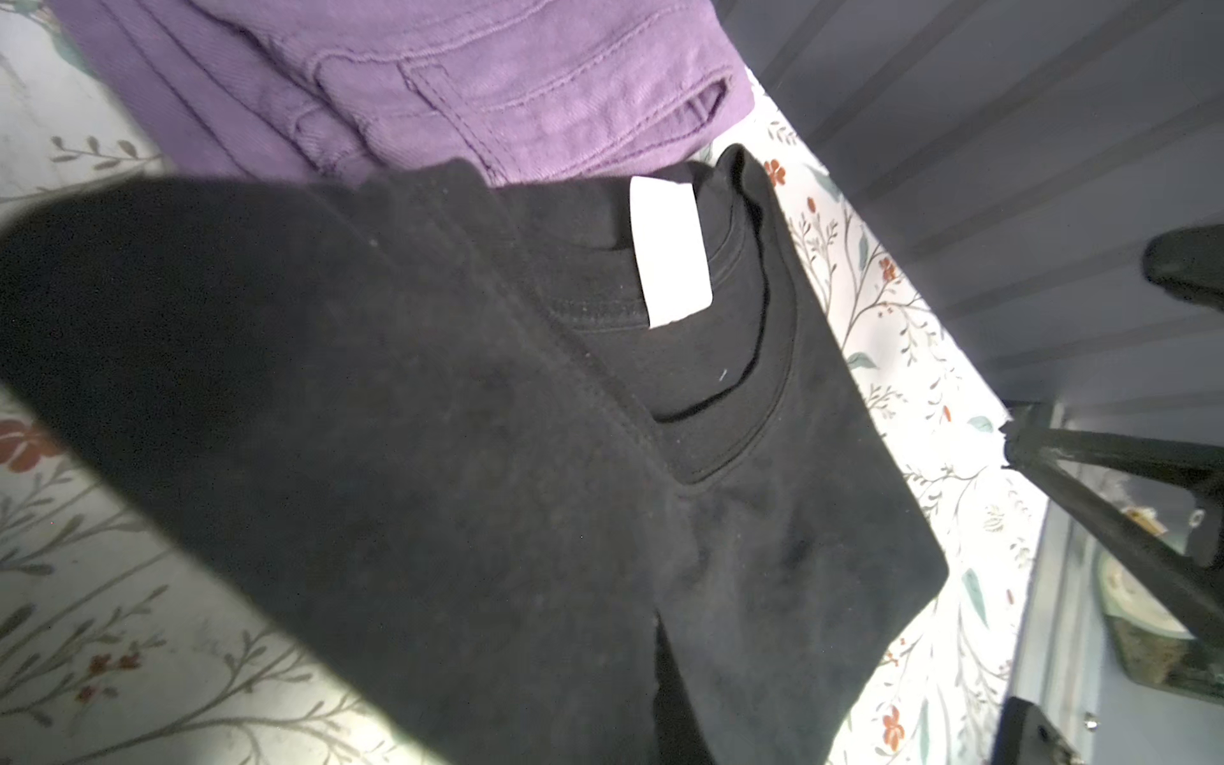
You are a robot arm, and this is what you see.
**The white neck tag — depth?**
0.186 m

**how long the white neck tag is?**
0.059 m

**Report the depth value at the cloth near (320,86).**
0.129 m

